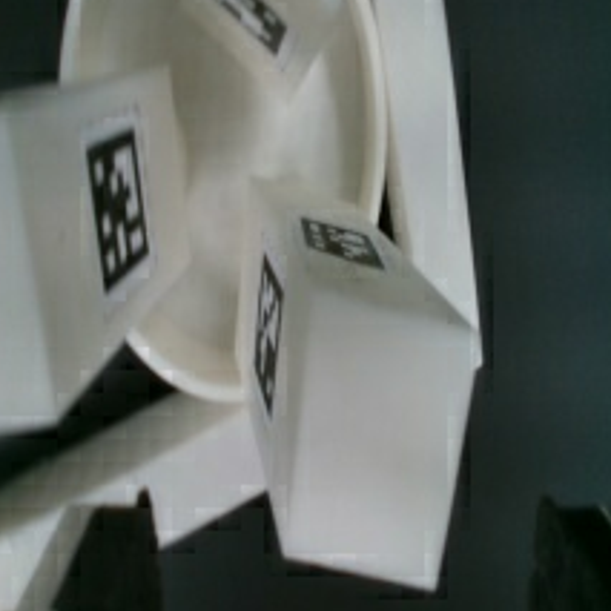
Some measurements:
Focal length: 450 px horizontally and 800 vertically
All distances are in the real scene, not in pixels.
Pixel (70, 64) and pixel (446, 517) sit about 13cm from each other.
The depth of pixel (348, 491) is 10cm.
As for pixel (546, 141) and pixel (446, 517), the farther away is pixel (546, 141).
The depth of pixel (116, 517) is 8cm.
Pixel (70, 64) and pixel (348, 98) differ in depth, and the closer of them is pixel (70, 64).
